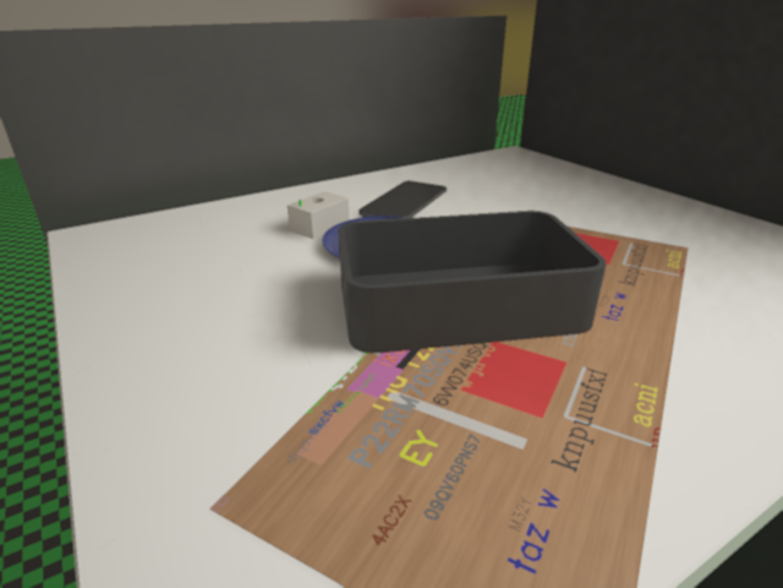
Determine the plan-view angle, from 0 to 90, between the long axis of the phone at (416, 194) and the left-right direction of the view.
62°

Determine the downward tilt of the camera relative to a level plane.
30°

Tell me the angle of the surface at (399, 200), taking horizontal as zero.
0°

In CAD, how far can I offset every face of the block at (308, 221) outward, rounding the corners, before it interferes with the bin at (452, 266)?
120 mm

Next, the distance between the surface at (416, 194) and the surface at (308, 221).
204 mm

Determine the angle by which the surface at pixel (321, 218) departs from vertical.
0°

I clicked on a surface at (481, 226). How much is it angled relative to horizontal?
90°

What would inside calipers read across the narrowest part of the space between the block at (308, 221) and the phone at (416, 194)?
28 mm

